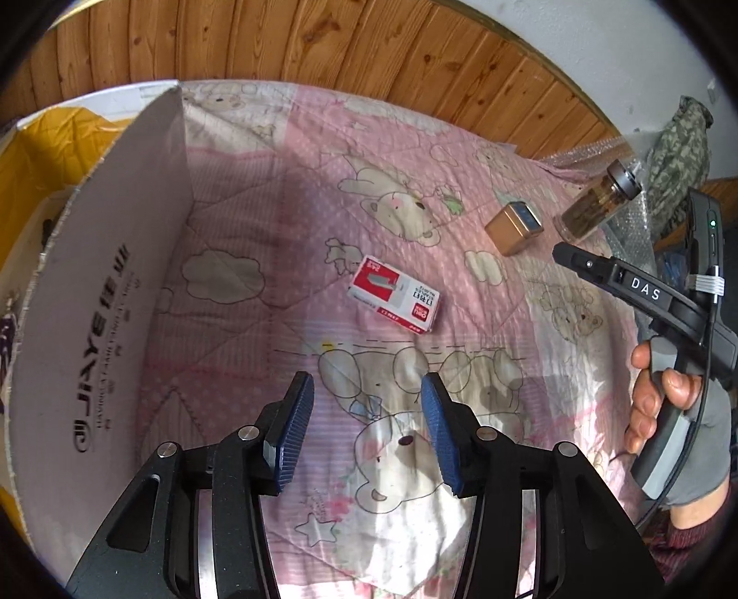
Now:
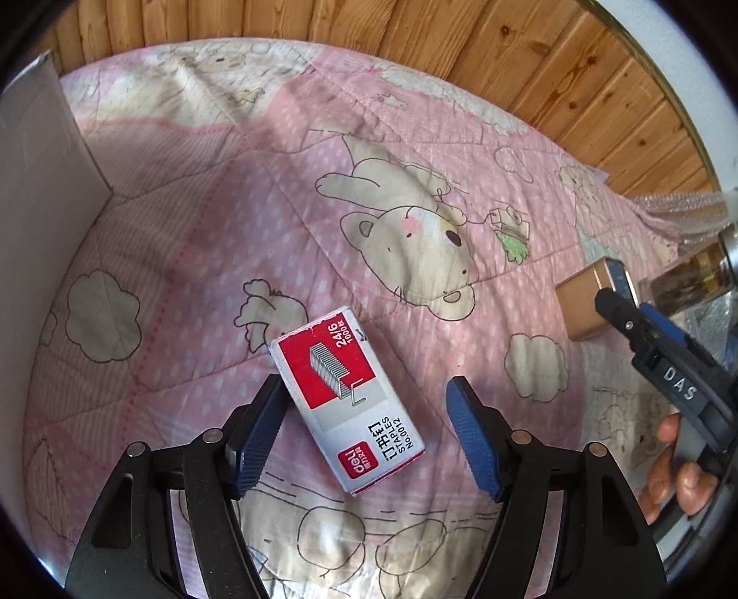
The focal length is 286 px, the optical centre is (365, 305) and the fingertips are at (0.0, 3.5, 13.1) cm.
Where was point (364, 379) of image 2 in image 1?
[398, 277]
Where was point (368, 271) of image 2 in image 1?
[383, 227]
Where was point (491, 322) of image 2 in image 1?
[451, 245]
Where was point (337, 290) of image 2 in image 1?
[372, 238]
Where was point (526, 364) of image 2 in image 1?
[477, 265]
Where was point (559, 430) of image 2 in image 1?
[511, 301]
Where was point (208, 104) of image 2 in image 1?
[241, 137]
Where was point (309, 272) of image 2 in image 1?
[355, 231]
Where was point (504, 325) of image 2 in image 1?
[459, 246]
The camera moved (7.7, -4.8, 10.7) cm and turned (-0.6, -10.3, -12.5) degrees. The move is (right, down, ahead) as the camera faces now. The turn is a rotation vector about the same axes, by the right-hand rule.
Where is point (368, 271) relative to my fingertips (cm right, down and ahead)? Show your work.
Same point in image 1: (383, 227)
Lens distortion: small
Corrected for the turn = (383, 227) rotated by (0.6, 10.3, 12.5) degrees = (453, 233)
Parallax in x = 453 - 368 = 85 px
Pixels from centre = 453 - 365 = 88 px
Depth = (focal length · move right - pixels from centre · move ahead) / parallax = (286 · 7.7 - 88 · 10.7) / 85 = (2202.2 - 941.6) / 85 = 1260.6 / 85 = 14.8 cm
Right of the camera = (x - centre x) · depth / focal length = (368 - 365) · 14.8 / 286 = 0.2 cm
Down from the camera = (y - centre y) · depth / focal length = (271 - 305) · 14.8 / 286 = -1.8 cm
From the fingertips = (right, down, depth) - fingertips = (0.2, -1.8, 14.8) - (0.0, 3.5, 13.1) = (0.2, -5.3, 1.7) cm
Would closing now pinch that exact spot? no
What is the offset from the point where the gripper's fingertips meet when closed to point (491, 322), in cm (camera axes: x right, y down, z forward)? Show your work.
Same point in image 1: (451, 245)
Lens distortion: too large to triangulate
Estimated depth ≈ 15.2 cm
Right of the camera ≈ 7.2 cm
Down from the camera ≈ 1.0 cm
From the fingertips = (right, down, depth) - fingertips = (7.2, 1.0, 15.2) - (0.0, 3.5, 13.1) = (7.2, -2.5, 2.1) cm
Would closing now pinch that exact spot? no
